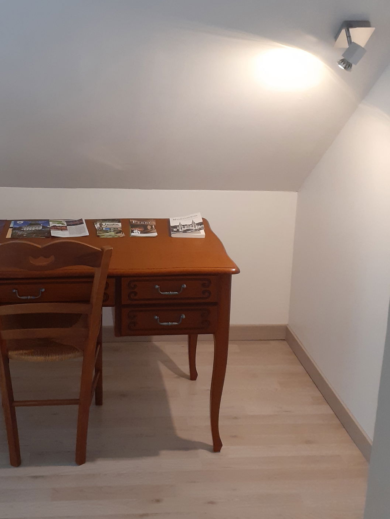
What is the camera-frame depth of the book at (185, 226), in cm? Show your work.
Opposite edges: (169, 225), (203, 225)
Real span across the view ≈ 14.1 cm
Span in the image = 203 - 169 = 34 px
Focal length ≈ 610 px
Distance = focal length * real span / span in the image = 610 * 14.1 / 34 = 253.0 cm
